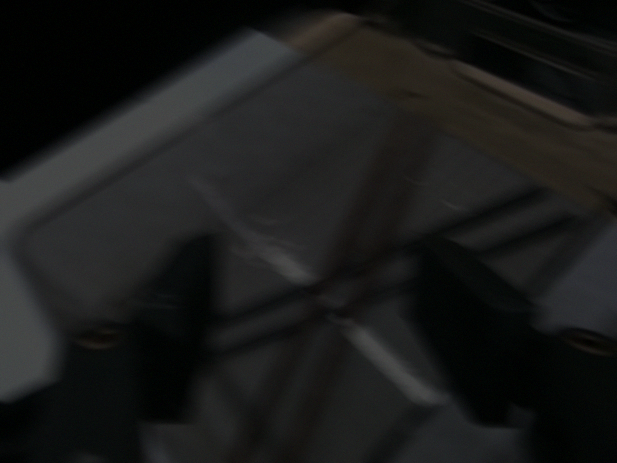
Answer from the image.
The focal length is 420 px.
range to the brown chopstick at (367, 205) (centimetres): 24.9
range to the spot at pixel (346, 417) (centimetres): 18.7
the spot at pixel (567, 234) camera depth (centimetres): 23.1
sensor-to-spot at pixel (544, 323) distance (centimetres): 20.8
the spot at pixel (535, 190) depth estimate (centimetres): 24.5
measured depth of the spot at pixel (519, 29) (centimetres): 22.4
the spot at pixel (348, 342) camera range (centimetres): 20.6
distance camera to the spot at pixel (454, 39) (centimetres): 25.8
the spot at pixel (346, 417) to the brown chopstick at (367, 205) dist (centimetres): 11.7
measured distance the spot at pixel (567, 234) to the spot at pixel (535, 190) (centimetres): 3.0
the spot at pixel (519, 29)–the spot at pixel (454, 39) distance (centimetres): 4.2
